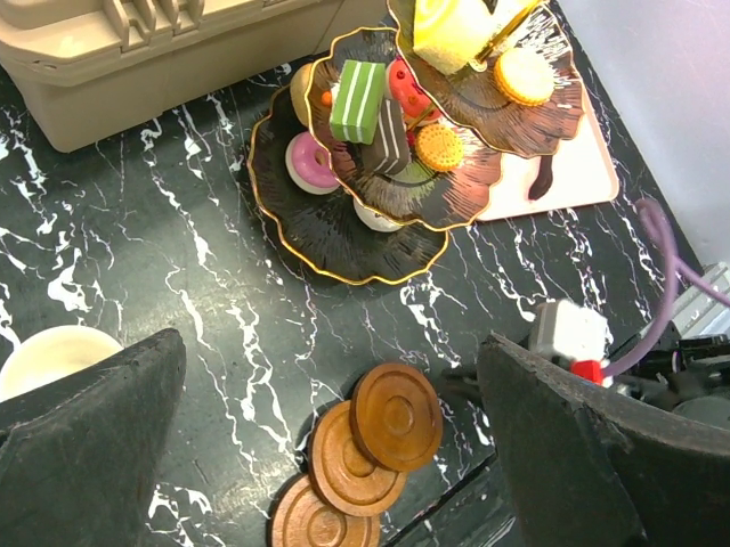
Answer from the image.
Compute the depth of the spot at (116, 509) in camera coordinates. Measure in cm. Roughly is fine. 10
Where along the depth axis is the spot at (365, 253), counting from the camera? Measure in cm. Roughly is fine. 56
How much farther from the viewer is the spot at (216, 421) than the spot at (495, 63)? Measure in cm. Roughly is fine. 8
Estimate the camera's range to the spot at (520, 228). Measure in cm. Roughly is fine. 67
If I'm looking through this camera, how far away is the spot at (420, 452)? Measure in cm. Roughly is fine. 51
